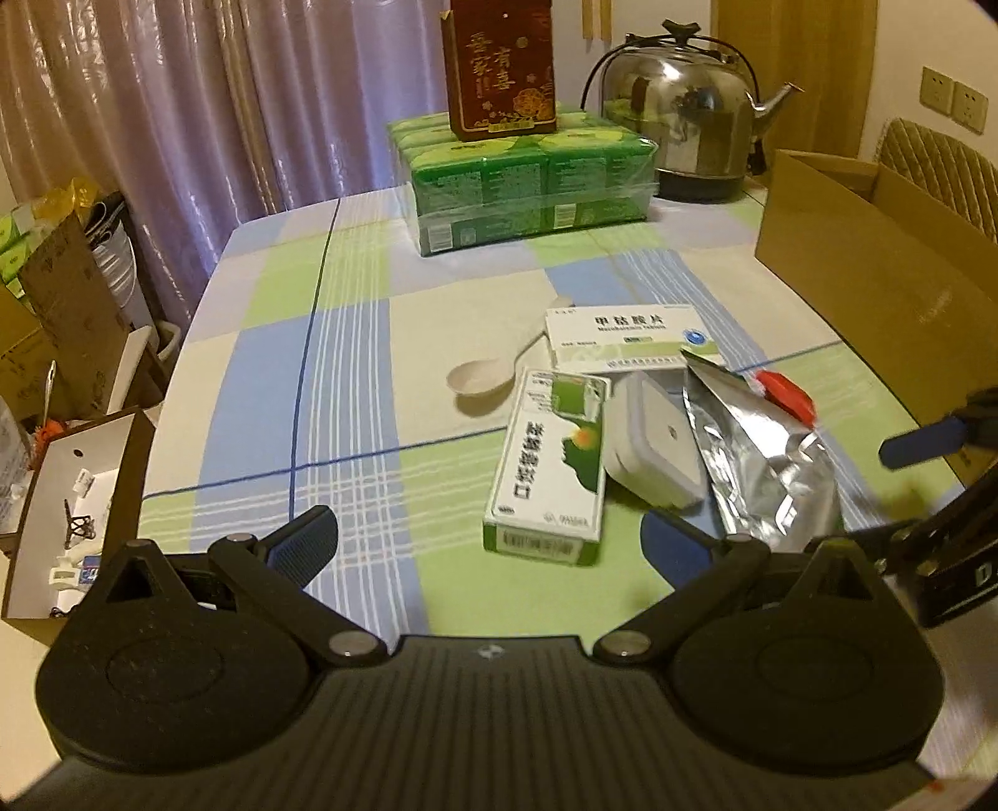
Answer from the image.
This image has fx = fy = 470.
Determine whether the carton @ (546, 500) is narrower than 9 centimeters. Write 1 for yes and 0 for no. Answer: 1
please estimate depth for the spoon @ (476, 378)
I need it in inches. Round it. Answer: The spoon @ (476, 378) sits about 12 inches away.
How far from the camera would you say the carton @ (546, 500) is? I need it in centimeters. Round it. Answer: Depth: 22 centimeters.
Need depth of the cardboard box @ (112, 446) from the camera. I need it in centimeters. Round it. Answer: Roughly 51 centimeters.
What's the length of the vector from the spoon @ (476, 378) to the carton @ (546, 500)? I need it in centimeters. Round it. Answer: Roughly 12 centimeters.
